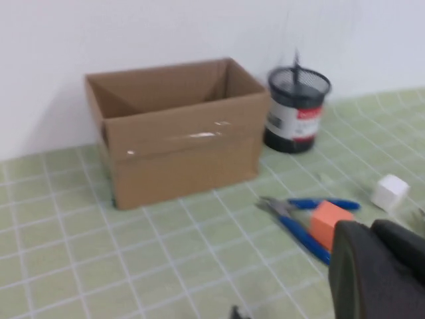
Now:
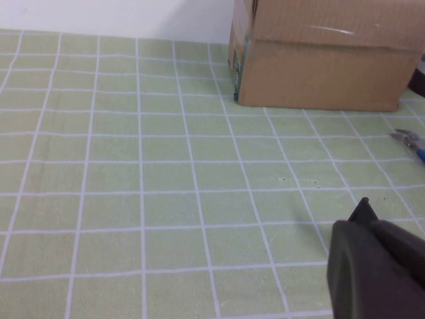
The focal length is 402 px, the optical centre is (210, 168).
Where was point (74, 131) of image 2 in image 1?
out of view
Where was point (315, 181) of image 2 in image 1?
[199, 279]
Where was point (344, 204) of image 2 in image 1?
[226, 295]
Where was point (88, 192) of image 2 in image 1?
out of view
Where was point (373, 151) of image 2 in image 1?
[244, 227]
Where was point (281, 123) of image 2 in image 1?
[161, 220]
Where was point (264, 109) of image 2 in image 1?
[143, 208]
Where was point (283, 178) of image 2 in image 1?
[170, 285]
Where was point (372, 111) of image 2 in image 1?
[239, 182]
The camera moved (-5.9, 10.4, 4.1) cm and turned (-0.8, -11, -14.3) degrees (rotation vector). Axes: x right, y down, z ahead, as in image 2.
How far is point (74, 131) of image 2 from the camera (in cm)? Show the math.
In image 1: out of view, so can't triangulate
Estimated depth ≈ 41.2 cm
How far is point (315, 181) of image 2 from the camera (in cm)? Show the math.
In image 1: (199, 279)
Lens distortion: small
With the camera's turn undone = (199, 279) rotated by (0.8, 11, 14.3) degrees = (249, 277)
Parallax in y = 277 − 181 = 96 px
Pixels from centre = 277 − 168 = 109 px
Depth = (focal length × move down − pixels from centre × move ahead) ÷ parallax = (402 × 10.4 − 109 × 4.1) ÷ 96 = (4180.8 − 446.9) ÷ 96 = 3733.9 ÷ 96 = 38.9 cm
